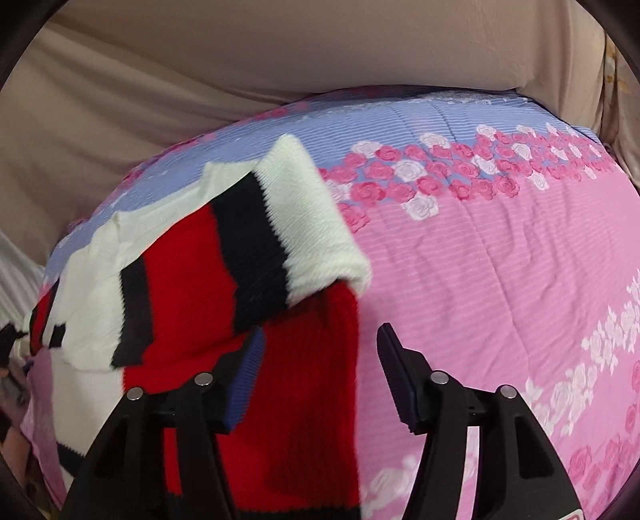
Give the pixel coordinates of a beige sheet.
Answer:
[200,68]

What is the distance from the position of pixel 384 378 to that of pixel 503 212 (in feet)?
0.621

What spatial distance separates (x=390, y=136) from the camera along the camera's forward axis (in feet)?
0.871

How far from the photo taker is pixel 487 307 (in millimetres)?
154

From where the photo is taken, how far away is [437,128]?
0.864ft

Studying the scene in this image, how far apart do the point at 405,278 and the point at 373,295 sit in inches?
1.08

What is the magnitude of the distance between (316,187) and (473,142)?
0.227 metres

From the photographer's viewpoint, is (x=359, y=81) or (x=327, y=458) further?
(x=359, y=81)

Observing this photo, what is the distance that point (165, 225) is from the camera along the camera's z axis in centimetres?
25.2

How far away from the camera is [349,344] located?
14.4 centimetres

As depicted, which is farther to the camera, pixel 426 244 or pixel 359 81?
pixel 359 81

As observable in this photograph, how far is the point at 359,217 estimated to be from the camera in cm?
20.4

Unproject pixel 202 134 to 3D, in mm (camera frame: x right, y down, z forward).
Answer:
(-251, -276, 416)

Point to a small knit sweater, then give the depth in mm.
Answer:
(176, 288), 185 mm

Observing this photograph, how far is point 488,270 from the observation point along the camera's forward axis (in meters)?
0.168

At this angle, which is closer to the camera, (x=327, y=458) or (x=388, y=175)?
(x=327, y=458)

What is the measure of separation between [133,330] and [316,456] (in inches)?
7.54

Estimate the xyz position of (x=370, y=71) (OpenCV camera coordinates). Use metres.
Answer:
(0.076, -0.316, 0.304)

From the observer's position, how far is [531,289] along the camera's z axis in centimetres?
15.2
